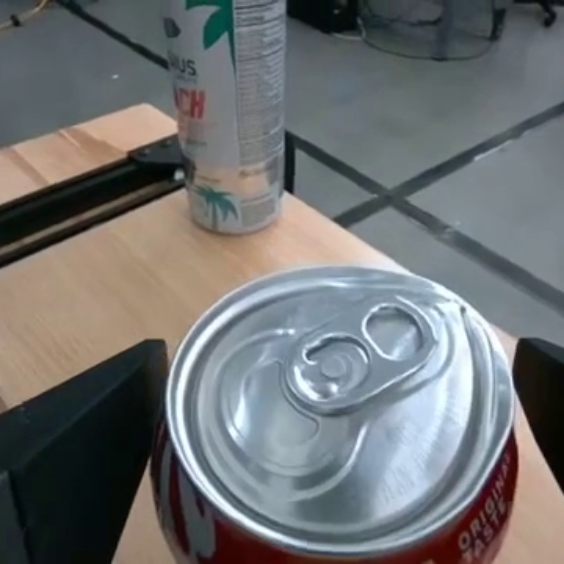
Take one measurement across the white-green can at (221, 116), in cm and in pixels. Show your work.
Actual size ~ 5.2 cm
Edges: (177, 116), (282, 116)
Size in pixels = 282 - 177 = 105 px
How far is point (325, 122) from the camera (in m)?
2.275
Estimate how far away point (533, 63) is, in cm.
286.2
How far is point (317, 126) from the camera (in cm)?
226.0
